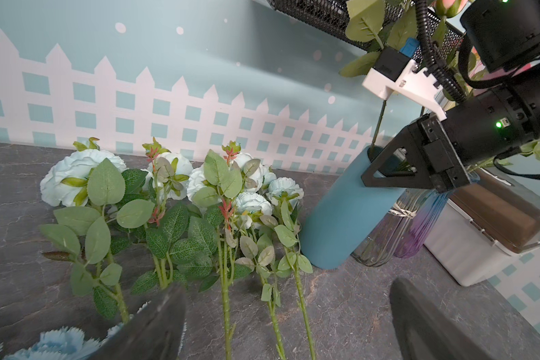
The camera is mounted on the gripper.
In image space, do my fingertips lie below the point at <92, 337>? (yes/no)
no
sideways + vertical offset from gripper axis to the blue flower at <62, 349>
17.9 cm left, then 11.7 cm down
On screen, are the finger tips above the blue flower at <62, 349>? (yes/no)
yes
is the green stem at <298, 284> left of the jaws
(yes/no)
no
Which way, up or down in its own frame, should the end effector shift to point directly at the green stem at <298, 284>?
down
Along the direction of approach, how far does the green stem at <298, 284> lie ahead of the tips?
about 15.9 cm
